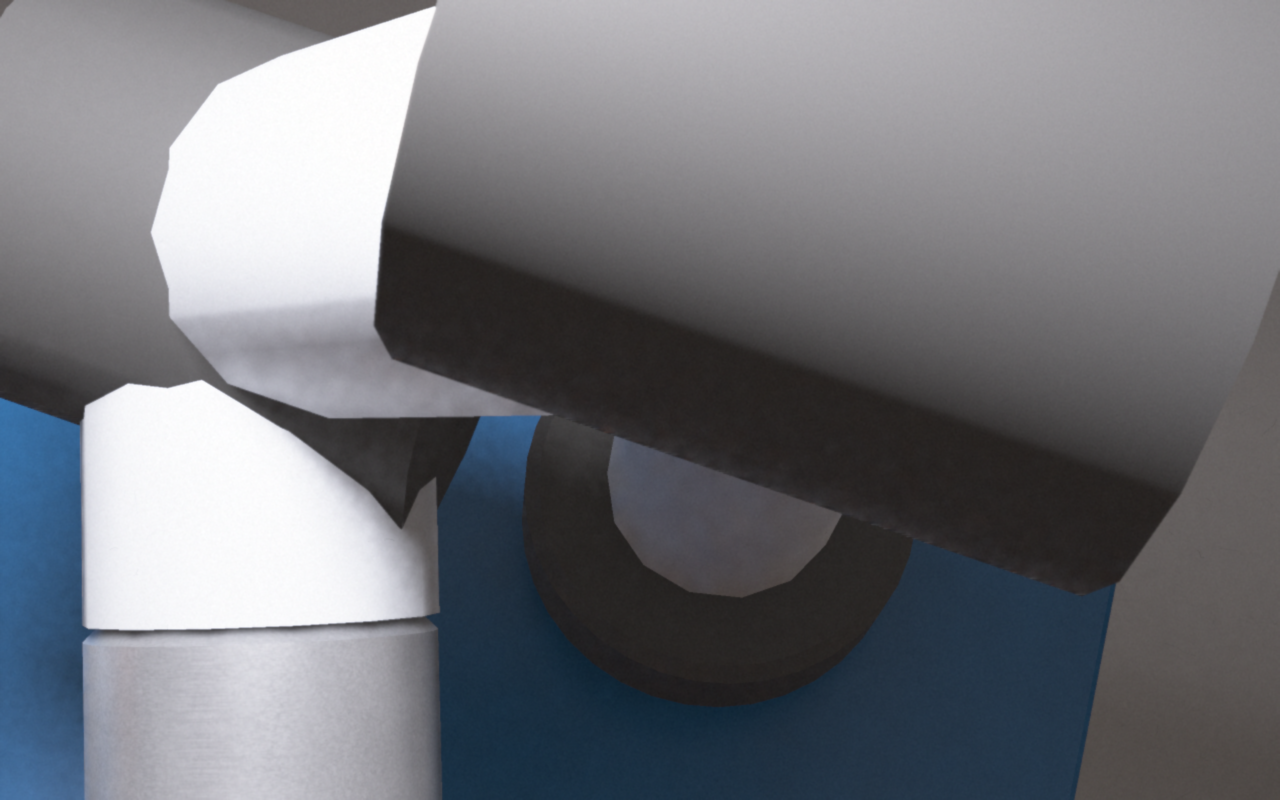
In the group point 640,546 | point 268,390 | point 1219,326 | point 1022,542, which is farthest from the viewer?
point 640,546

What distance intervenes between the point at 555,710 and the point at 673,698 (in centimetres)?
3.4

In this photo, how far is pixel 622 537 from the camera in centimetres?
54.8

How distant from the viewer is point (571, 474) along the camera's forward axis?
554 mm

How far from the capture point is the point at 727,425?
0.228 m

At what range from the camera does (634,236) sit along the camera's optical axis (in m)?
0.213

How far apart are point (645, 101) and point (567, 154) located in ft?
0.033

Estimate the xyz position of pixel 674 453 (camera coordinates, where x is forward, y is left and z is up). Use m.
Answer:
(0.248, -0.004, -0.007)

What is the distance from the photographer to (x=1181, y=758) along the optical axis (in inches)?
57.31

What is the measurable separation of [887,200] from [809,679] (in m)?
0.370

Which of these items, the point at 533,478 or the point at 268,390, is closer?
the point at 268,390

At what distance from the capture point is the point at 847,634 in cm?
54.5

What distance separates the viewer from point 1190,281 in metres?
0.205

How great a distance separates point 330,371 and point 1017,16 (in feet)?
0.457

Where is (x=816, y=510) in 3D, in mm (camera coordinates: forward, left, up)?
(489, -44, -27)

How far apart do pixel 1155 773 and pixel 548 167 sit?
1.332m

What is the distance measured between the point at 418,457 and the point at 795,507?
0.505 feet

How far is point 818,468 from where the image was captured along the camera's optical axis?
23.0 centimetres

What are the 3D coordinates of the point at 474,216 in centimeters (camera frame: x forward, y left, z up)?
(21.6, 1.8, 2.0)

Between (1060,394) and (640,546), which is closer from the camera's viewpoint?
(1060,394)

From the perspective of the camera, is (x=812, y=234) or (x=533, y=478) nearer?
(x=812, y=234)

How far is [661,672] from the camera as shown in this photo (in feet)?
1.767

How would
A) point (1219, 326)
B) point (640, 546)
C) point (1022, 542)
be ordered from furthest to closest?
point (640, 546), point (1022, 542), point (1219, 326)
